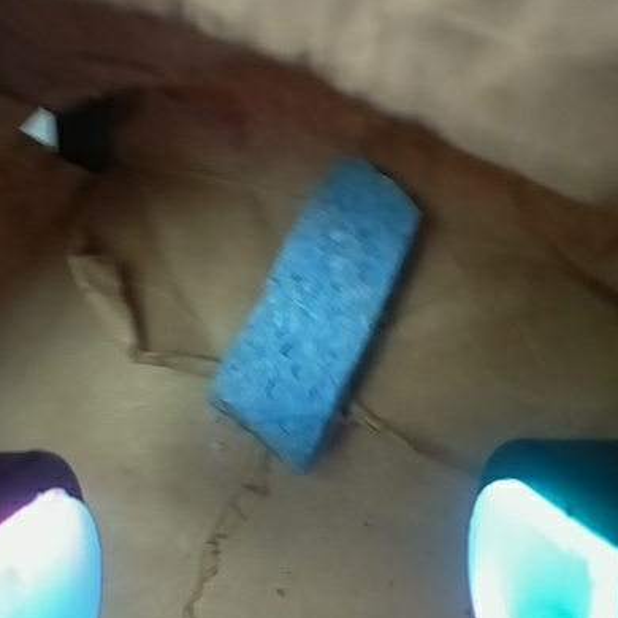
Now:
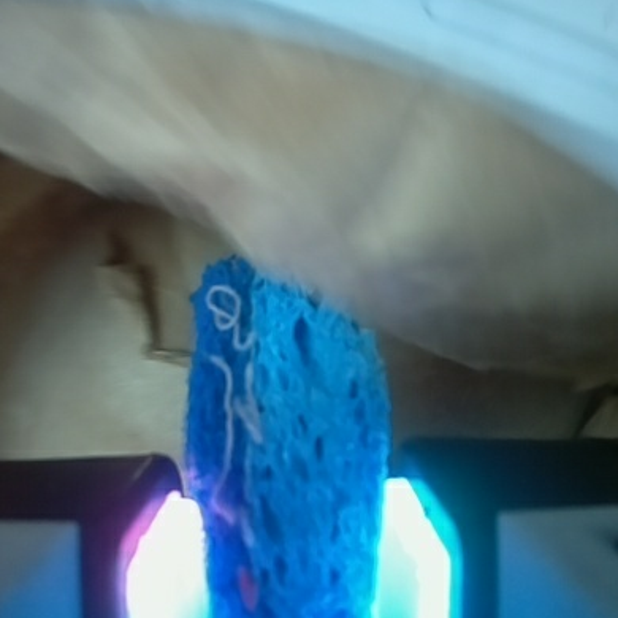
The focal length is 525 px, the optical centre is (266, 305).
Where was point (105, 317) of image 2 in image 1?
[85, 336]
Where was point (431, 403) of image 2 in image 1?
[476, 374]
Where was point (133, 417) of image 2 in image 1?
[127, 448]
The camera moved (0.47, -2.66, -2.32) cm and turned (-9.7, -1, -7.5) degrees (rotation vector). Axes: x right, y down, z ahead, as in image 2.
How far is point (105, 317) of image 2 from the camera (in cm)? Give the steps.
In image 1: (85, 336)
Lens distortion: small
With the camera's turn undone = (85, 336) rotated by (9.7, 1, 7.5) degrees = (97, 224)
Disparity in y = 224 − 317 = -93 px
Pixels from centre = 224 − 305 = -81 px
Depth = (focal length × move down − pixels from centre × move ahead) ÷ disparity = (525 × (-2.66) − (-81) × (-2.32)) ÷ (-93) = (-1396.5 − 187.92) ÷ (-93) = -1584.42 ÷ (-93) = 17.0 cm
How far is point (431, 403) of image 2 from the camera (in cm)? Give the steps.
In image 1: (476, 374)
Lens distortion: small
With the camera's turn undone = (476, 374) rotated by (9.7, 1, 7.5) degrees = (479, 312)
Disparity in y = 312 − 403 = -91 px
Pixels from centre = 312 − 305 = 7 px
Depth = (focal length × move down − pixels from centre × move ahead) ÷ disparity = (525 × (-2.66) − 7 × (-2.32)) ÷ (-91) = (-1396.5 − (-16.24)) ÷ (-91) = -1380.26 ÷ (-91) = 15.2 cm
